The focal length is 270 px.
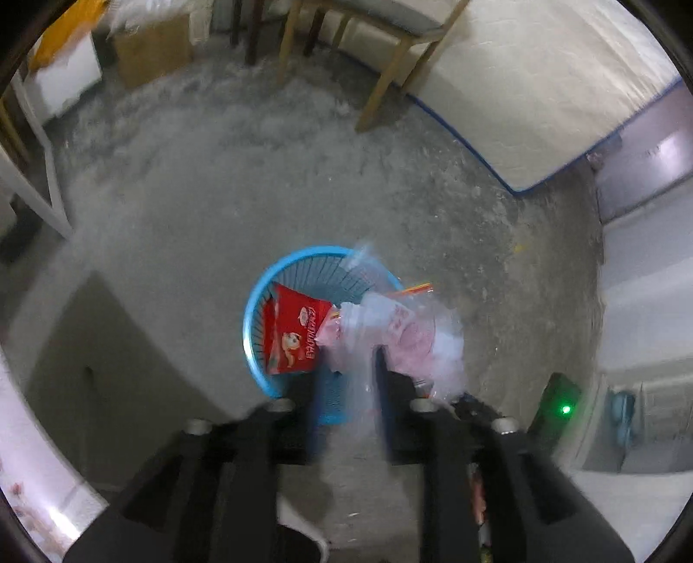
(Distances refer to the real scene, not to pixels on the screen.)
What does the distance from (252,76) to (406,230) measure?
32.48 inches

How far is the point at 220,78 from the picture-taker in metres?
0.672

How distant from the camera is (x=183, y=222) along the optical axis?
21.57 inches

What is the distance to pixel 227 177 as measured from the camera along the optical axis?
1.985ft

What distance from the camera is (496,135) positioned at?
0.819 meters

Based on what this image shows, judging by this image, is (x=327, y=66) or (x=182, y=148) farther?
(x=327, y=66)

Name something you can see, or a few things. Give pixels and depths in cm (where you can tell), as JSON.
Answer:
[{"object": "wooden chair", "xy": [389, 71], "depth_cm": 52.1}, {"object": "mattress", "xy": [541, 87]}, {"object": "blue mesh basket", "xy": [256, 303]}, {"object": "red snack packet", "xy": [292, 333]}, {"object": "white table leg", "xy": [51, 169]}, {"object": "cardboard box", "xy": [151, 47]}]

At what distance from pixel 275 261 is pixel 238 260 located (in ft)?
0.283

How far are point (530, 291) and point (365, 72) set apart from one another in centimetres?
117.3

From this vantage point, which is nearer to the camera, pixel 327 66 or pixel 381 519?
pixel 381 519

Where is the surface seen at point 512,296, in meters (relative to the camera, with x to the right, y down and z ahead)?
(0.593, 0.011, 0.821)

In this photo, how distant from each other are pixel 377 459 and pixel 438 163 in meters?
0.965

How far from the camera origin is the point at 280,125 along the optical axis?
69.1cm

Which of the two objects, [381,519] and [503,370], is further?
[503,370]

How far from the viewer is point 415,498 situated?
57.2 centimetres

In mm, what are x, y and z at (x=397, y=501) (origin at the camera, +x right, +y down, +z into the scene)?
(142, 569, 557)

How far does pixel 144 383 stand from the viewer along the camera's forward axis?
0.442m

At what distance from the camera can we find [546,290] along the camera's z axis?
915 millimetres
